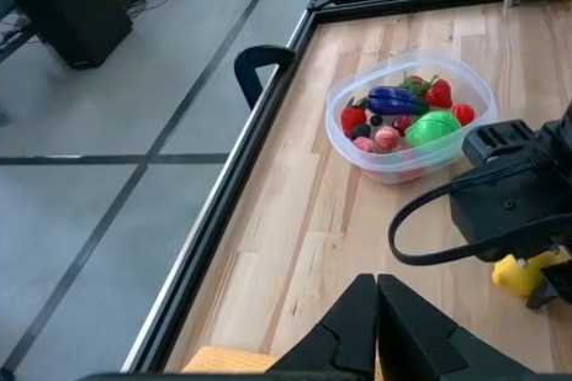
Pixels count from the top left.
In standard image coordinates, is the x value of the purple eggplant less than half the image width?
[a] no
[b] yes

a

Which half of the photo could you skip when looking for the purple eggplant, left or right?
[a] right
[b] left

b

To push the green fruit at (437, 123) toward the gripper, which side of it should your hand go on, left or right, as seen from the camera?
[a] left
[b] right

b

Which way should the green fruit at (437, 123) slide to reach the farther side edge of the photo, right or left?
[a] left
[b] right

a

